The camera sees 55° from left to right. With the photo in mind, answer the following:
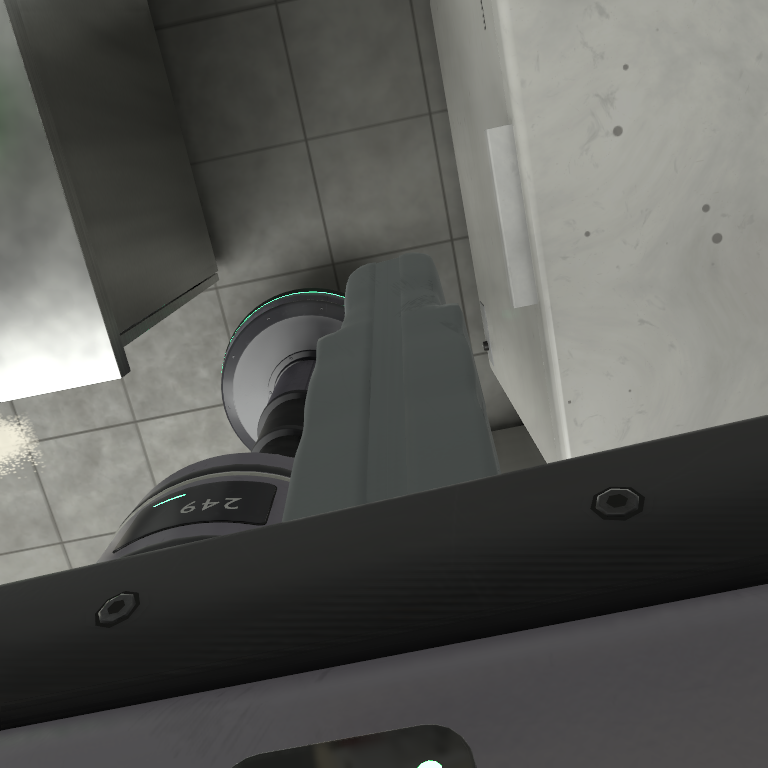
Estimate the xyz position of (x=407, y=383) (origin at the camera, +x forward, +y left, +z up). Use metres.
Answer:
(0.120, -0.004, 0.000)

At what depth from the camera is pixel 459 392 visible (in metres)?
0.114

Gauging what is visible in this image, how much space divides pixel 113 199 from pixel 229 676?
1207mm

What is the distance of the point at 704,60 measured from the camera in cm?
91.4

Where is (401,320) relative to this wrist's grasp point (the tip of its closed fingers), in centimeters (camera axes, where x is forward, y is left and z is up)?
(-4.2, 0.1, -0.8)

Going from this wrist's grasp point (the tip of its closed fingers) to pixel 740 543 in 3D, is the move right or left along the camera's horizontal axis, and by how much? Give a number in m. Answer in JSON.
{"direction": "right", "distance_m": 0.025}

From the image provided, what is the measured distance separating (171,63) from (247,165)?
27.8cm

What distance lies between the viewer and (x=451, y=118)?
1.640 m

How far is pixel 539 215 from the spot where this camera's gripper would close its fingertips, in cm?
83.0

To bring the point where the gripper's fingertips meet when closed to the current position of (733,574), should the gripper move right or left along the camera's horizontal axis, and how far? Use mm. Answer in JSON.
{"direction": "right", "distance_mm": 23}

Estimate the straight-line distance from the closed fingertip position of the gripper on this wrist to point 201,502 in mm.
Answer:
564

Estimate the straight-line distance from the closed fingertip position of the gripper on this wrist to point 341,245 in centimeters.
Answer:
166.1

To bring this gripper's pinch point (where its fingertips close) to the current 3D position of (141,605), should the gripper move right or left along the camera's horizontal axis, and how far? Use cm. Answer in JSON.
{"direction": "left", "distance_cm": 2.9}

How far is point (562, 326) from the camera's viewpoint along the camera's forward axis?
100.6cm

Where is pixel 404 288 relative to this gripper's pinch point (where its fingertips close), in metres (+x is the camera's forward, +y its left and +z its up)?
(-0.026, 0.000, 0.000)

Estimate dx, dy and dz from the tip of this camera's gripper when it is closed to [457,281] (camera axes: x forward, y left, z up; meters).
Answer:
(1.654, -0.180, 0.236)

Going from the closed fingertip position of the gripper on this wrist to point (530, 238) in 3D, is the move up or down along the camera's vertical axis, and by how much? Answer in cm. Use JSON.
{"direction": "up", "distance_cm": 17.5}

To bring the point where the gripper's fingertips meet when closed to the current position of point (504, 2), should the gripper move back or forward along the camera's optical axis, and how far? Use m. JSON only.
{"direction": "forward", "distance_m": 0.710}

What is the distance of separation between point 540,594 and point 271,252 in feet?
5.935

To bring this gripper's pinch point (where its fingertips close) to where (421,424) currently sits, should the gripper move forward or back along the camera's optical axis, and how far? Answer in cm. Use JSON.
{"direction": "back", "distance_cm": 7.7}
